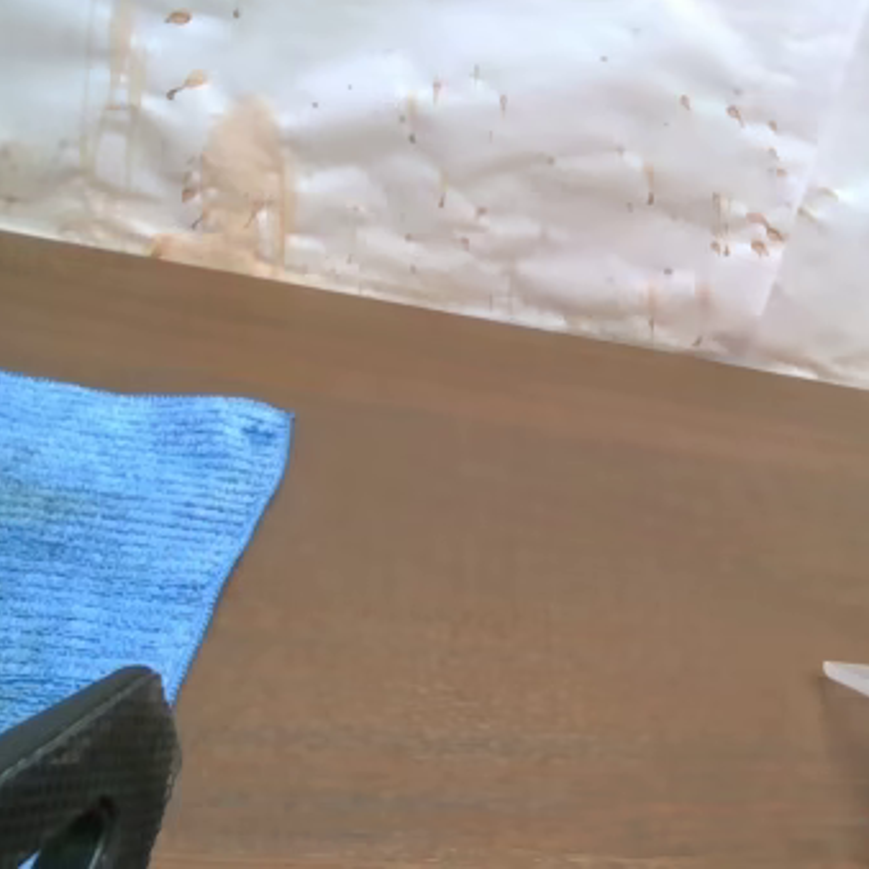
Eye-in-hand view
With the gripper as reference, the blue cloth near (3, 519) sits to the left.
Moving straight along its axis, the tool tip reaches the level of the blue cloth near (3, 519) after 18.8 centimetres.
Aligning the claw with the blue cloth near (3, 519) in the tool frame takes 23.1 centimetres to the left and 11.0 centimetres down.
